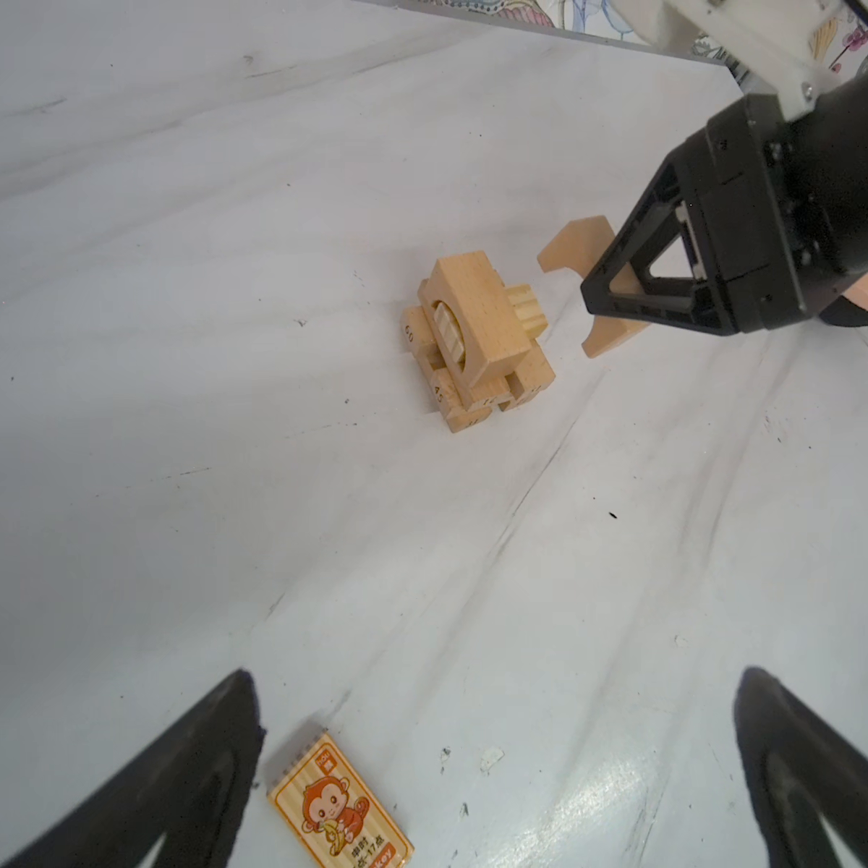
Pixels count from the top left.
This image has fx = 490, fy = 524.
**Question:** The curved wood block near (x=572, y=242): lateral and vertical shift needed to align the TCP? Measure in cm.
**Answer:** right 4.0 centimeters, up 5.3 centimeters

**Question:** If the gripper moves 50 centimeters in the direction it points, is it still short of the curved wood block near (x=572, y=242), or not?
**Answer:** no

